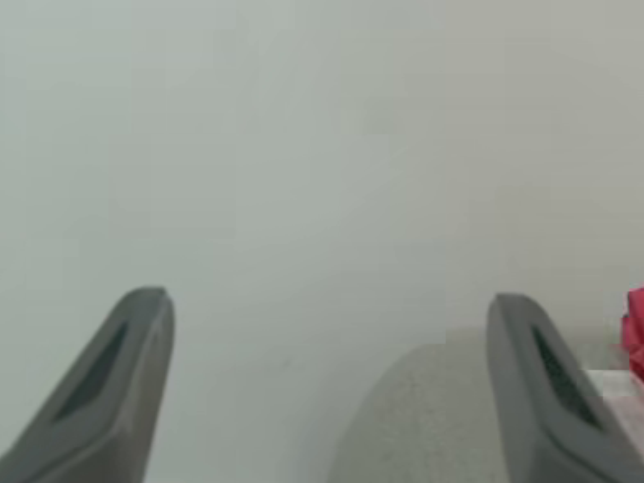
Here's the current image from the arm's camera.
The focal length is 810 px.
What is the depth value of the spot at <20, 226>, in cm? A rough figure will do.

61 cm

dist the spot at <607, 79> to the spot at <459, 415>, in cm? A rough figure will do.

29 cm

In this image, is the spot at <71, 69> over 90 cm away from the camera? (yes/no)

no

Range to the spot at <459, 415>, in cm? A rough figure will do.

42 cm

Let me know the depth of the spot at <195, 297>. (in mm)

637 mm

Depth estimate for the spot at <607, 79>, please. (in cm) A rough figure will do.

58 cm

